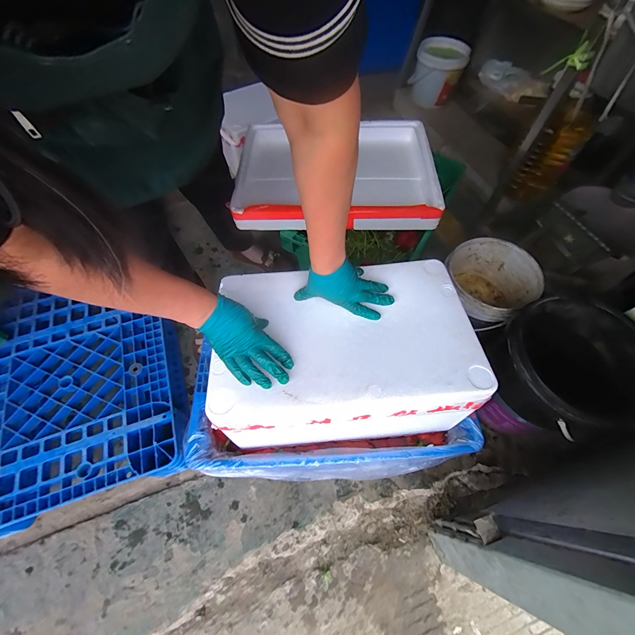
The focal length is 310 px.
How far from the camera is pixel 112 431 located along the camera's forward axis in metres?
0.77

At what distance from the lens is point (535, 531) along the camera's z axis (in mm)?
476

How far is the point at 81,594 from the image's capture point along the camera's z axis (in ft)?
2.24

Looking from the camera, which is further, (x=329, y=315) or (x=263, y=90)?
(x=263, y=90)

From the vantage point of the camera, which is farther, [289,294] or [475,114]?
[475,114]

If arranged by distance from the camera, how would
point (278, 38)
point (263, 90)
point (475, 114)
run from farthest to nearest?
point (475, 114) → point (263, 90) → point (278, 38)

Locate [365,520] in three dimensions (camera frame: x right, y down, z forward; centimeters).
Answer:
(12.4, 52.8, 79.5)

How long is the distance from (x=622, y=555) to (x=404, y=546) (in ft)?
1.83

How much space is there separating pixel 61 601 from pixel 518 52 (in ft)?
7.81

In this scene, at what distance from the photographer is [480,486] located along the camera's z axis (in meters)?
0.81

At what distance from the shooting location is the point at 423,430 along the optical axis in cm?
59.8

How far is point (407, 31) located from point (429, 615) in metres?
2.17

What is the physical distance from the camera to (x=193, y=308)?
1.423ft

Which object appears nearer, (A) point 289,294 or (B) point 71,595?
(A) point 289,294

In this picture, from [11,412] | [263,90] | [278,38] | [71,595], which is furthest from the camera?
[263,90]

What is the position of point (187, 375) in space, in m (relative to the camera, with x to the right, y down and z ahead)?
(-0.415, 0.185, 0.978)

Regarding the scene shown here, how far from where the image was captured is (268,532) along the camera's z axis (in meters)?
0.76

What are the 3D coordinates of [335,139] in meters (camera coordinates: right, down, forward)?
(0.019, -0.184, 0.317)

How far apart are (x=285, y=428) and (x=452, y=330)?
339mm

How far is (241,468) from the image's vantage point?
58.1cm

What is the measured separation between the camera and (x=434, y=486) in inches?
31.94

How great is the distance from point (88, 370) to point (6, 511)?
33.1cm

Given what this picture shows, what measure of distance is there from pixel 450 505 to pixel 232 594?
58.4 centimetres
